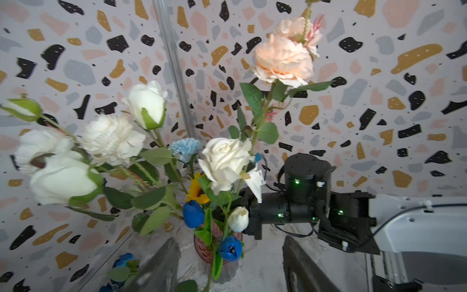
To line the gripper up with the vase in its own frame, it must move 15 inches down.
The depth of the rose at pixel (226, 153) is 9 inches.
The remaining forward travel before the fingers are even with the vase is 8 inches.
